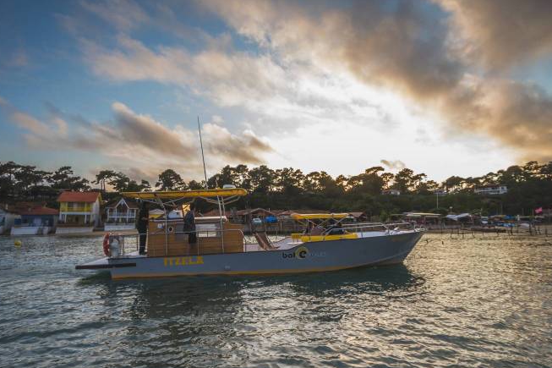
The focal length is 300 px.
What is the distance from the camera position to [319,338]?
652cm

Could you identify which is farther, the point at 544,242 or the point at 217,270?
the point at 544,242

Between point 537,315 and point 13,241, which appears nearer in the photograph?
point 537,315

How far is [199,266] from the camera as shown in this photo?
1304cm

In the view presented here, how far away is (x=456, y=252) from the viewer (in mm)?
23889

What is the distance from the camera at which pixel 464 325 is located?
23.5 feet

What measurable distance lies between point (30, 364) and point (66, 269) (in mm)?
13264

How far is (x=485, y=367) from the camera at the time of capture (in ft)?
16.7

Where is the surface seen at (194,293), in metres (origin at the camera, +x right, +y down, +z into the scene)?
(-2.96, 4.07, 10.76)

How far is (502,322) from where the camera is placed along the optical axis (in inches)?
288

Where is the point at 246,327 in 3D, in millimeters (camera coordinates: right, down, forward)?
(-736, 3646, 7318)

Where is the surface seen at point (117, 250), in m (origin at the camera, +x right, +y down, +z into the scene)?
(-7.06, 3.05, 13.36)

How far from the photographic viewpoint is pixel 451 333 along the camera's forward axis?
21.7ft

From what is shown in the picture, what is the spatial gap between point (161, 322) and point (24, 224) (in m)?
74.0

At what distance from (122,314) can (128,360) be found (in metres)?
3.37

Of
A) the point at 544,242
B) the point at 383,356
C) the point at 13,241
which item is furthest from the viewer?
the point at 13,241

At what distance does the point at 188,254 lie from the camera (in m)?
13.2

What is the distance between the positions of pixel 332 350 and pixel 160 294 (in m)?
7.26

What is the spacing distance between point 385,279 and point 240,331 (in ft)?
26.1

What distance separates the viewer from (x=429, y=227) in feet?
186

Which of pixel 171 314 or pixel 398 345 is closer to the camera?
pixel 398 345

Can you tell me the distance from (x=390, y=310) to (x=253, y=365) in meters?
4.86

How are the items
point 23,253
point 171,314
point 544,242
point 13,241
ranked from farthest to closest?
point 13,241 > point 544,242 > point 23,253 > point 171,314
